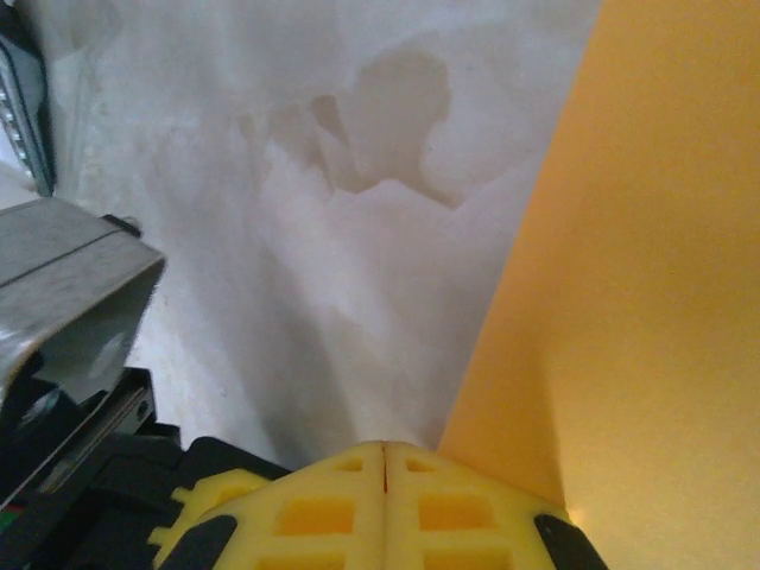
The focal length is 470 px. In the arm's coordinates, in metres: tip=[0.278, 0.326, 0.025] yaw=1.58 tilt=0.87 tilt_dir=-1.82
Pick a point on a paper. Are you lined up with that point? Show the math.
Paper: at (629, 298)
Where the gripper would land if it went straight down: (424, 444)
Offset right in the picture: about 0.038 m
Offset up in the picture: about 0.041 m
Picture right, in the arm's axes = (cos(yaw), sin(yaw)) = (cos(1.58), sin(1.58)) = (-0.009, 1.000)
Picture up, in the arm's axes = (-sin(yaw), cos(yaw)) = (-1.000, -0.009)
Move = offset right * picture right + offset up * picture up = 0.038 * (-0.009, 1.000) + 0.041 * (-1.000, -0.009) = (-0.041, 0.038) m
Goal = tip + move = (0.278, 0.326) + (-0.041, 0.038) = (0.237, 0.364) m
Distance to move = sqrt((-0.041)^2 + 0.038^2) = 0.056 m
Lined up (within 0.02 m)? 0.056 >= 0.02, so no
